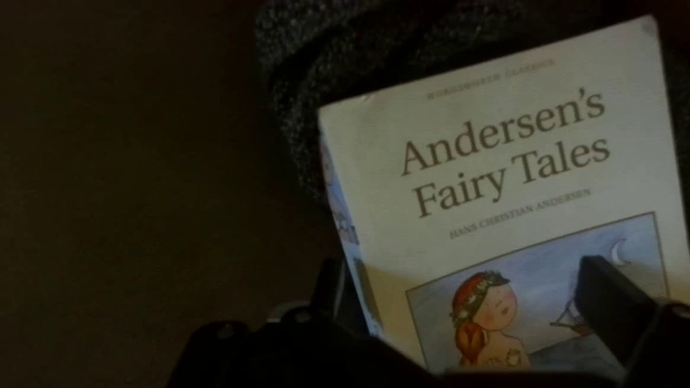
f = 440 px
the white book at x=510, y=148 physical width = 5.3 in
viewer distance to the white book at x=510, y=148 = 6.4 in
